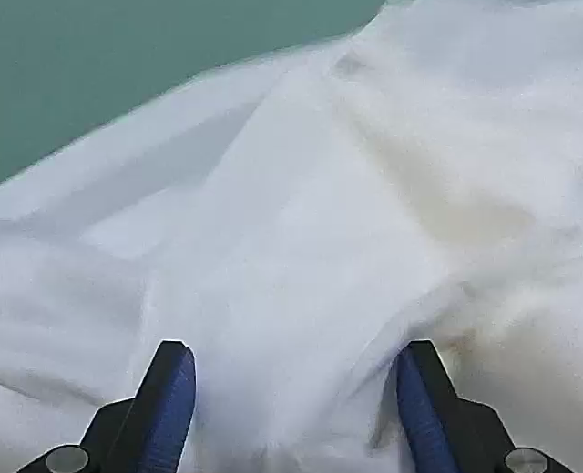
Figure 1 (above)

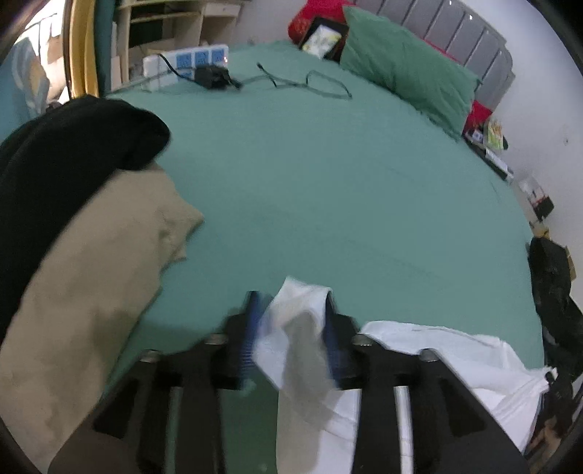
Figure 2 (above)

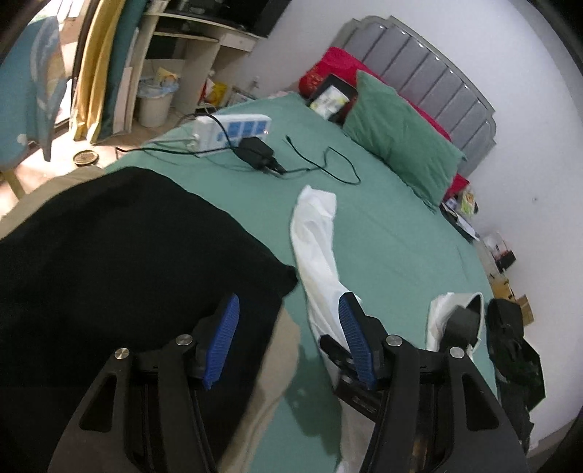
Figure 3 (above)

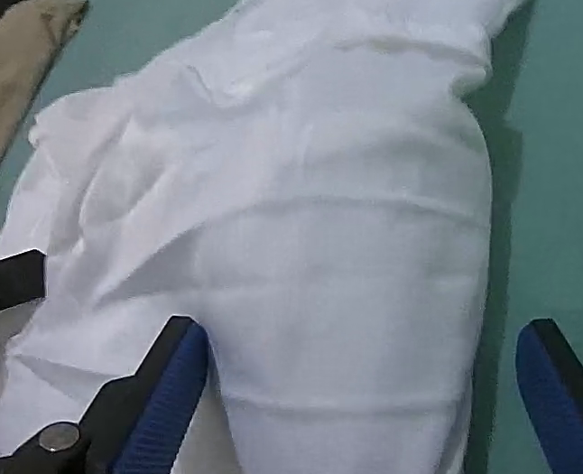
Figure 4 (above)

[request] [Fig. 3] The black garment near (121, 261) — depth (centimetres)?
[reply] Somewhere near 11.6 centimeters.
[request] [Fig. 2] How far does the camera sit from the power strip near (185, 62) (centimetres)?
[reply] Roughly 28.2 centimeters from the viewpoint.
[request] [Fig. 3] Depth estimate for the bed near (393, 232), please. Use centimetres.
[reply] About 52.1 centimeters.
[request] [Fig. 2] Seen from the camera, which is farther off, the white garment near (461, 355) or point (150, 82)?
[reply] The farther one is point (150, 82).
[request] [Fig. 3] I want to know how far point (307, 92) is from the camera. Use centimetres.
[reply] Roughly 97.3 centimeters from the viewpoint.
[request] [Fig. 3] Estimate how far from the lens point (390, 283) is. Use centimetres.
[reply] Around 38.7 centimeters.
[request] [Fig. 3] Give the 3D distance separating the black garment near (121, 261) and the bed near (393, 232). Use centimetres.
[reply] 55.1 centimeters
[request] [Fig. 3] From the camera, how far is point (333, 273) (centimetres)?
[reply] Close to 29.3 centimeters.
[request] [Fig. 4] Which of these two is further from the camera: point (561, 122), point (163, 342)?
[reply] Point (561, 122) lies farther out.
